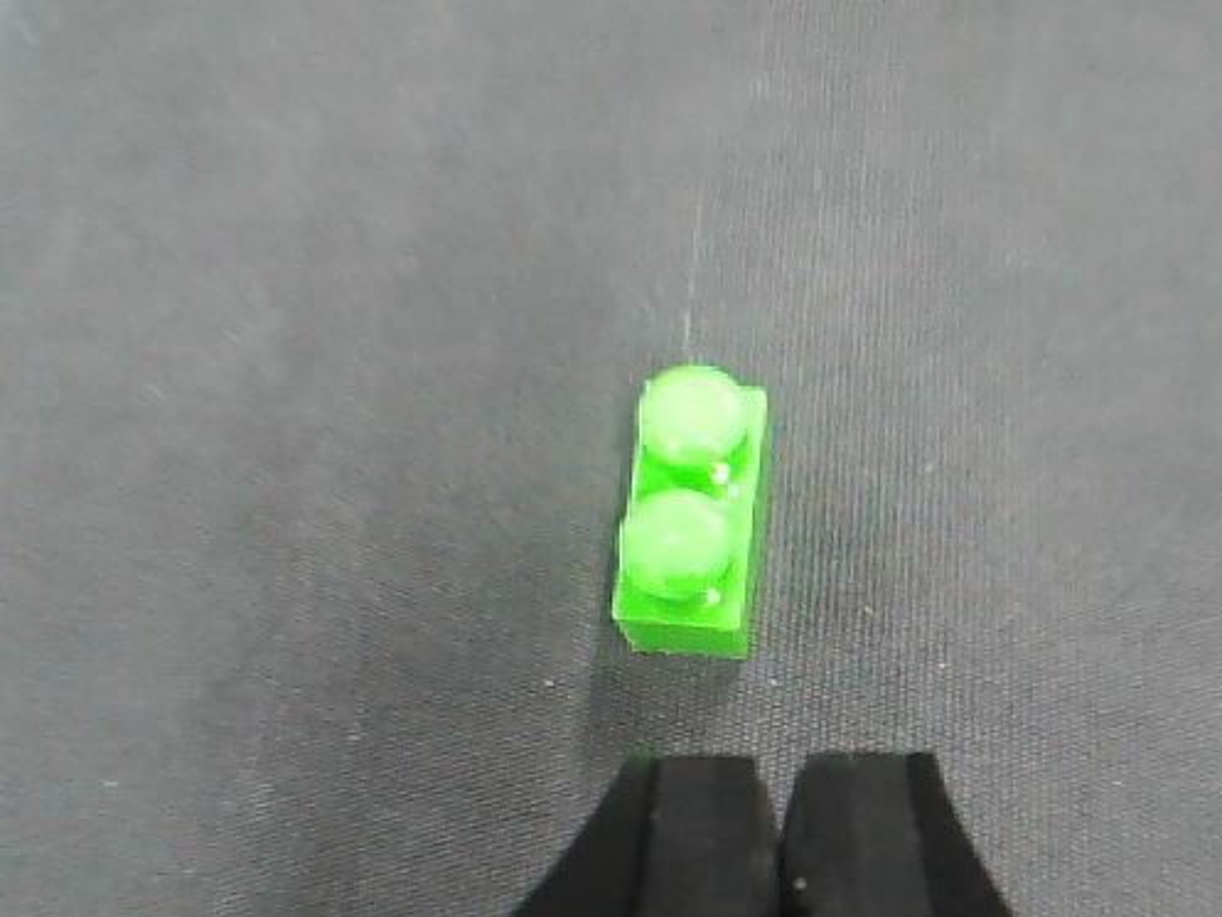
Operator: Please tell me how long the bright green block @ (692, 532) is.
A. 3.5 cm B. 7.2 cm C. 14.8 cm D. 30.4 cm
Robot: B.
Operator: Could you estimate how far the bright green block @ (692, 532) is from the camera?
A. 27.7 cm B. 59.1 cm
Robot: A.
